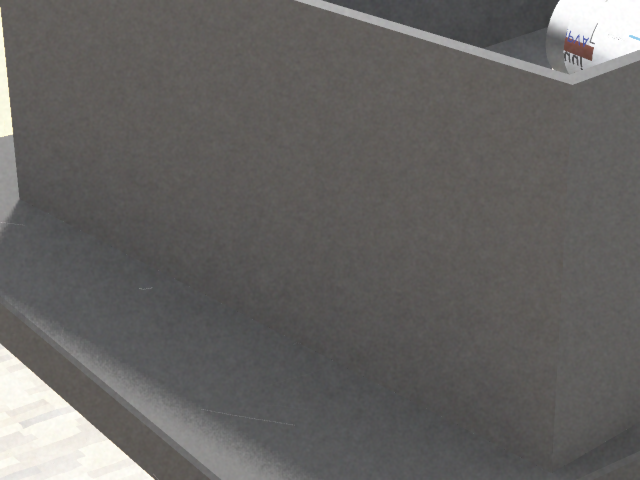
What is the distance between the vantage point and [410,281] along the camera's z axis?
0.706 meters

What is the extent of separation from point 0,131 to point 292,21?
1.730 m

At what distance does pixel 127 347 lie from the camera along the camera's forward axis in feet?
2.557

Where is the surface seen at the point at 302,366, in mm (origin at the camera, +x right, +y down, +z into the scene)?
(-8, 59, 760)

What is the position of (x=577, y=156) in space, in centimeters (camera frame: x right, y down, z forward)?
(9.8, -3.2, 62.0)

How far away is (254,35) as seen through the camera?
736 mm

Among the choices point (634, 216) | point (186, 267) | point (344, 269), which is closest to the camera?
point (634, 216)

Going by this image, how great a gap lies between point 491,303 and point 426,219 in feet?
0.150

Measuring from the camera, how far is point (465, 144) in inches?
25.80

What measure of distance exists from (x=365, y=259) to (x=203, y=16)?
5.51 inches

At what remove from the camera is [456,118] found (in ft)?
2.148

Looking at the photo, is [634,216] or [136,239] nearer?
[634,216]

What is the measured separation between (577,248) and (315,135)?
14.3 centimetres

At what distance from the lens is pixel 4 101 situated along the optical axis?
2368 mm

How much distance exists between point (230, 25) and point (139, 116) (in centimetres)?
10.0

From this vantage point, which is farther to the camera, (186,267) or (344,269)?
(186,267)

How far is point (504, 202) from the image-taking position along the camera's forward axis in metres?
0.649

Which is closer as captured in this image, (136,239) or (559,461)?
(559,461)

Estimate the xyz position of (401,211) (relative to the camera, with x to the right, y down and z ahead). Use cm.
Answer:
(3.5, -1.2, 69.7)

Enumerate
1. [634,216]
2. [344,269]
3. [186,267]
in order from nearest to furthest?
[634,216] < [344,269] < [186,267]

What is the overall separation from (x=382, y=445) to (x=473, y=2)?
52.8 centimetres

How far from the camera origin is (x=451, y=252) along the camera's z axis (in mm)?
681

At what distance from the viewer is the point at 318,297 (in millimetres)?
759
